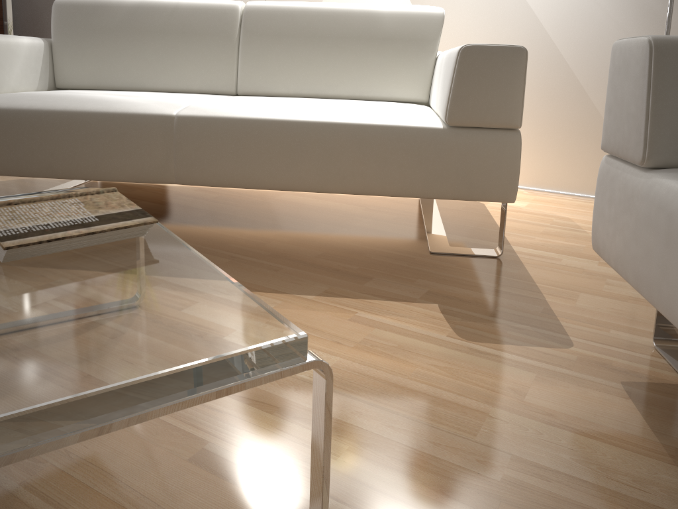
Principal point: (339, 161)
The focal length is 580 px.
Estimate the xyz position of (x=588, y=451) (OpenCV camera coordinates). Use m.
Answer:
(0.35, 0.40, 0.80)

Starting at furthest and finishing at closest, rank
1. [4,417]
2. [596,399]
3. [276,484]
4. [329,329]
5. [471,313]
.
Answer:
[471,313] → [329,329] → [596,399] → [276,484] → [4,417]

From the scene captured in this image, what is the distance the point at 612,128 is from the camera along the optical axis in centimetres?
100

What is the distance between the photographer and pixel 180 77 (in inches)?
82.5

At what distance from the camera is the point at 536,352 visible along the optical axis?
108 cm

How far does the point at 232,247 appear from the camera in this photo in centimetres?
163

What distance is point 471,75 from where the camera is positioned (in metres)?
1.41

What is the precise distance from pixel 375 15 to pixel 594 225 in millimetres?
1223

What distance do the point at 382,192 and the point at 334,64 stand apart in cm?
72

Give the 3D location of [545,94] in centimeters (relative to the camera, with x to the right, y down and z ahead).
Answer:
(89, -29, 248)

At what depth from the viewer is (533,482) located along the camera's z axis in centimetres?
74

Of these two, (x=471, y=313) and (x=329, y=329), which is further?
(x=471, y=313)

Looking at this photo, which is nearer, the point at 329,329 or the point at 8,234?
the point at 8,234

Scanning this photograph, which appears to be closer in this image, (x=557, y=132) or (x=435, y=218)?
(x=435, y=218)

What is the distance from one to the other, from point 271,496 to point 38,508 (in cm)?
27

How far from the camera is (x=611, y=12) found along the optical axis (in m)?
2.32

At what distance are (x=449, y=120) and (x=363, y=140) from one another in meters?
0.22

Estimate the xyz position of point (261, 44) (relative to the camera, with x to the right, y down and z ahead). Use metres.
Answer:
(-0.28, -0.42, 2.07)

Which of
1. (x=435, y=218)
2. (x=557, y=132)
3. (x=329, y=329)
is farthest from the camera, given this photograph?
(x=557, y=132)

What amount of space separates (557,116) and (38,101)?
1965mm

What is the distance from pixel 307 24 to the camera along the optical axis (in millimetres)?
2069

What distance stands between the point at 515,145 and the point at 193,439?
988 mm

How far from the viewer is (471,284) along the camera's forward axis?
141 centimetres
